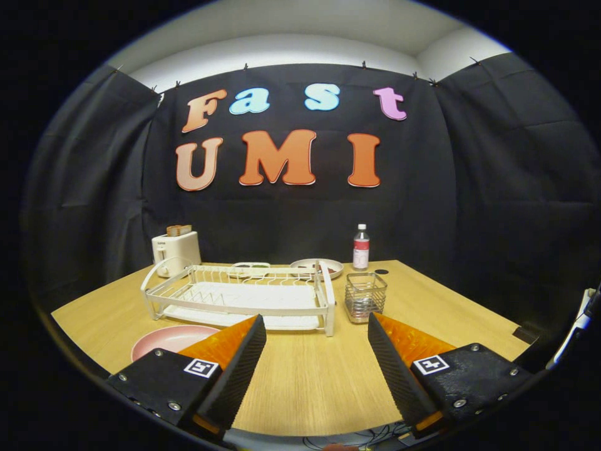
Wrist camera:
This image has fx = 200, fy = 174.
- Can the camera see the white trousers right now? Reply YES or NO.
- NO
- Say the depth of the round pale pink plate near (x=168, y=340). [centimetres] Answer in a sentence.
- The camera is 25.3 centimeters from the round pale pink plate near (x=168, y=340).
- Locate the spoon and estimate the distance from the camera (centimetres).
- I can't tell, because I don't see any spoon.
